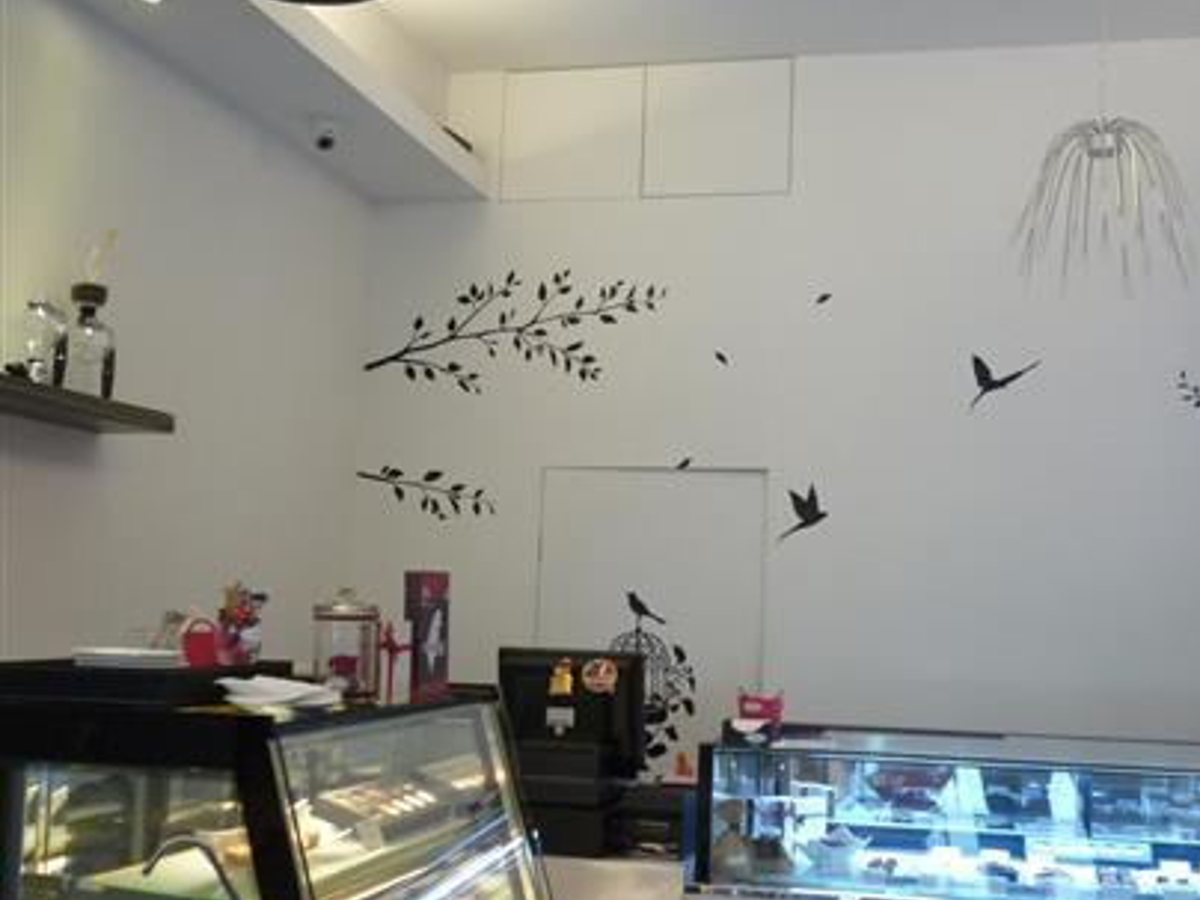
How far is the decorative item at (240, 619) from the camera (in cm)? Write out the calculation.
Endpoints: (245, 586), (234, 665)
Real size ≈ 16.9 cm
Apparent size = √((245 − 234)² + (665 − 586)²) = 80 px
Focal length ≈ 1370 px
Depth = focal length × real size / apparent size = 1370 × 16.9 / 80 = 289.4 cm
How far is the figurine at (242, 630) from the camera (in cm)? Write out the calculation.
Endpoints: (244, 586), (233, 665)
Real size ≈ 17.1 cm
Apparent size = √((244 − 233)² + (665 − 586)²) = 80 px
Depth = focal length × real size / apparent size = 1370 × 17.1 / 80 = 292.8 cm
